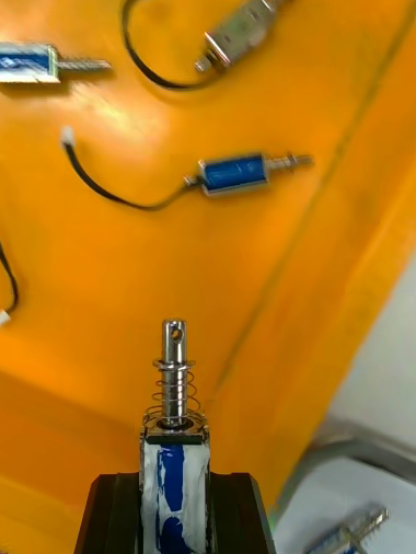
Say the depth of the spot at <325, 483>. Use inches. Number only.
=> 9.4
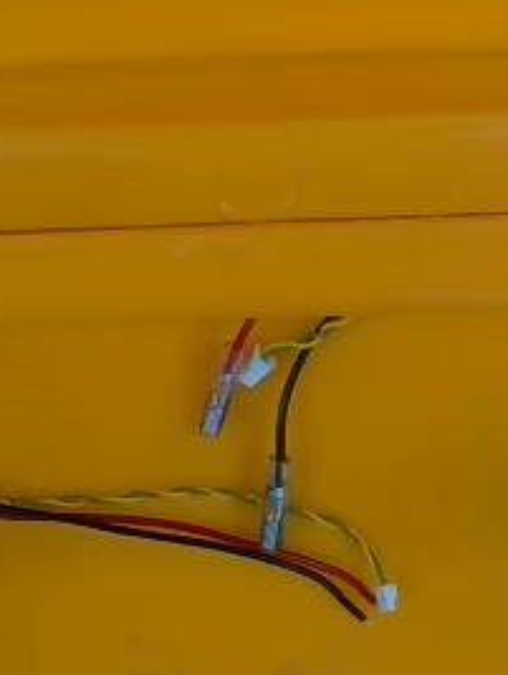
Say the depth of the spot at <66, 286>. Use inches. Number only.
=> 6.0
